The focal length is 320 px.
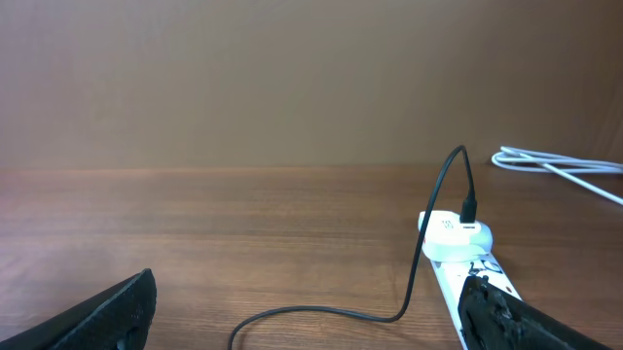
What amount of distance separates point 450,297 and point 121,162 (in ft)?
2.191

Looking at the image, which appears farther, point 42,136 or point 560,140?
point 42,136

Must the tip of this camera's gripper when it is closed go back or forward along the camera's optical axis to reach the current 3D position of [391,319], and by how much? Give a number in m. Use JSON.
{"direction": "forward", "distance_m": 0.206}

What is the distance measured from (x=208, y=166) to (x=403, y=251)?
0.441 metres

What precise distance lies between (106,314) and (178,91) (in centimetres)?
59.4

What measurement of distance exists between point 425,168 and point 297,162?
0.254 m

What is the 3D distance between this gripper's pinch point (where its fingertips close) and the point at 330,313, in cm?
24.2

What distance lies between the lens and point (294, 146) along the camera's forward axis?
0.634 metres

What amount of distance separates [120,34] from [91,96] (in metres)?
0.142

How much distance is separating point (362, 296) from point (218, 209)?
0.899ft

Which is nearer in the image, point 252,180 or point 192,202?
point 192,202

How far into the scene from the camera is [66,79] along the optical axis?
59.9 centimetres

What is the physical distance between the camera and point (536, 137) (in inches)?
23.66

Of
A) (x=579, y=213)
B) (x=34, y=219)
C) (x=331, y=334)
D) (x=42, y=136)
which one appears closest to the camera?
(x=331, y=334)

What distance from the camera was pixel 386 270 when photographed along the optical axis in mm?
363

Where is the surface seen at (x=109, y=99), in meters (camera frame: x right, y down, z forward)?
(-0.389, -0.146, 0.612)

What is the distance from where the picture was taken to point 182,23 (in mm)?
543

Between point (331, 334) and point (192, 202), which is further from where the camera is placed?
point (192, 202)

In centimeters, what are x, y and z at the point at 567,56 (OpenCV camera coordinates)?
(44.3, -20.1, 53.5)

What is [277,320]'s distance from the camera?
30.8 centimetres

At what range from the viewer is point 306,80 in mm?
575

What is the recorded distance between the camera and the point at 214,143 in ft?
2.101

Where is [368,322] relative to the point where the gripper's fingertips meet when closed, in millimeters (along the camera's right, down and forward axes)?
(58, 107, 206)

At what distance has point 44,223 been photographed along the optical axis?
490 mm

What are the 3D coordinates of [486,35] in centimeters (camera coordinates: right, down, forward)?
(30.0, -23.4, 52.7)

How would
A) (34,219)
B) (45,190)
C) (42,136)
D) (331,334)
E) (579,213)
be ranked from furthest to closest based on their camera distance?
(42,136), (45,190), (34,219), (579,213), (331,334)

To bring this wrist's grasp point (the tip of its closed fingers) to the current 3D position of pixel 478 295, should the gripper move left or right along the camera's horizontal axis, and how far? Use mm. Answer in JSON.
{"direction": "right", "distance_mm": 47}
